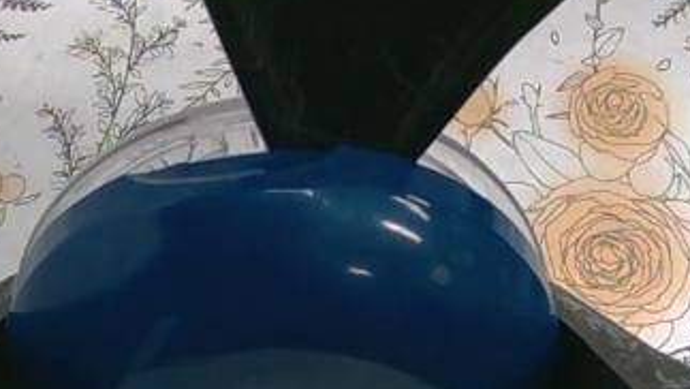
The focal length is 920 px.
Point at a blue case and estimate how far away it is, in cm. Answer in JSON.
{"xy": [280, 304], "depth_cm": 11.0}
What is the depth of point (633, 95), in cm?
24.5
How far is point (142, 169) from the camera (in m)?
0.119
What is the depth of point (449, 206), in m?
0.113
